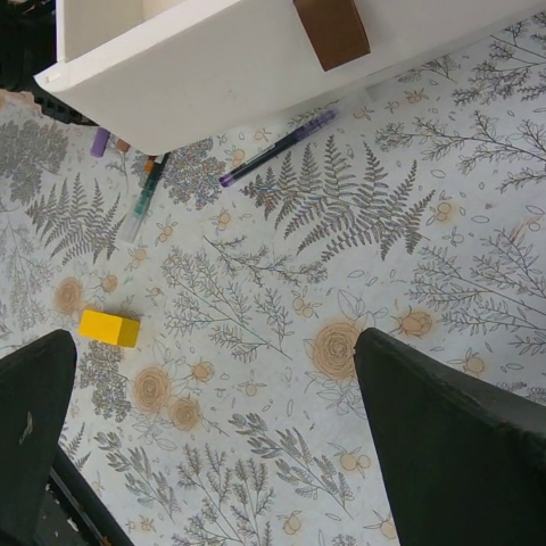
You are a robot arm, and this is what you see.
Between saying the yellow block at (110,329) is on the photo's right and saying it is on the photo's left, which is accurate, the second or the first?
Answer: the second
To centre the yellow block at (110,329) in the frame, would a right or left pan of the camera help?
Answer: left
